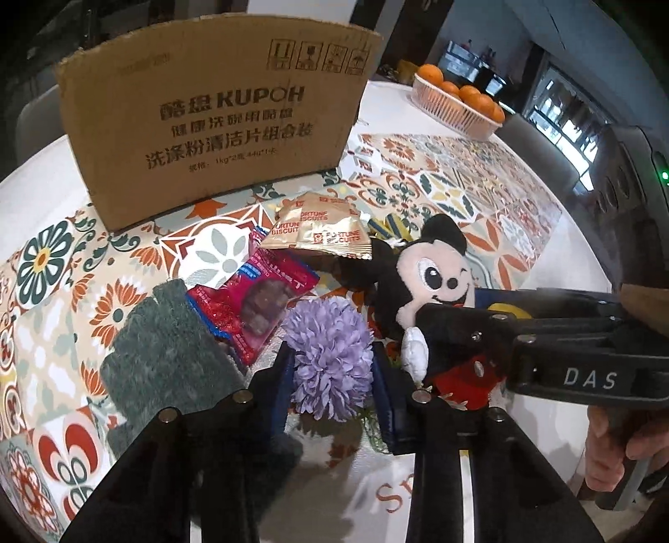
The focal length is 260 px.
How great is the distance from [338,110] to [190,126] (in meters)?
0.12

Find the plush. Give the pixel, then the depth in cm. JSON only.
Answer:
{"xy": [435, 272], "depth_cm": 13.3}

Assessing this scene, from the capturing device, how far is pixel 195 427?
63 millimetres

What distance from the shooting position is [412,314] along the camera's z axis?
0.14 m

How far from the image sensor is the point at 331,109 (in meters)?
0.18

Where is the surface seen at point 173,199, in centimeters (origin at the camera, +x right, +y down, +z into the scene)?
(-12.8, -6.9, 17.1)

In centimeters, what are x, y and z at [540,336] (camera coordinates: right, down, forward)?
(6.8, 1.7, 6.2)

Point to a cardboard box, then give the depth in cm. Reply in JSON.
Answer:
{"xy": [217, 113], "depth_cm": 13.2}

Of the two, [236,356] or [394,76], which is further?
[394,76]

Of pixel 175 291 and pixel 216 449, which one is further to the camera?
pixel 175 291

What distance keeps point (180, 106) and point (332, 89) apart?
0.12m

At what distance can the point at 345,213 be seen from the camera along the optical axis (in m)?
0.16

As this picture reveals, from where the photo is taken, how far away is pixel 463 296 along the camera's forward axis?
0.13 m

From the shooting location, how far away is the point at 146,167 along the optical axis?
132 millimetres

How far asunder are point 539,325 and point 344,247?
10.6 centimetres

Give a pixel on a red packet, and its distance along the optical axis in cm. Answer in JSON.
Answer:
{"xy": [259, 305], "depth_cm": 14.5}

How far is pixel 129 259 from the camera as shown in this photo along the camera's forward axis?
154 mm

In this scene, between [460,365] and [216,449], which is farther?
[460,365]

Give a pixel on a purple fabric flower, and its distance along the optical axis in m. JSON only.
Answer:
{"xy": [330, 355], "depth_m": 0.100}

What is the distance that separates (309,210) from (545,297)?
0.16m

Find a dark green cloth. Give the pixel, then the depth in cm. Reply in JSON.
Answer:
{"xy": [162, 347], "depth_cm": 10.1}

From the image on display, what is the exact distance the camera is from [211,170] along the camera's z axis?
172 mm

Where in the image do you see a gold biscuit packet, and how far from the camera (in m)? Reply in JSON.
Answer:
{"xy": [321, 230], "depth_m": 0.148}
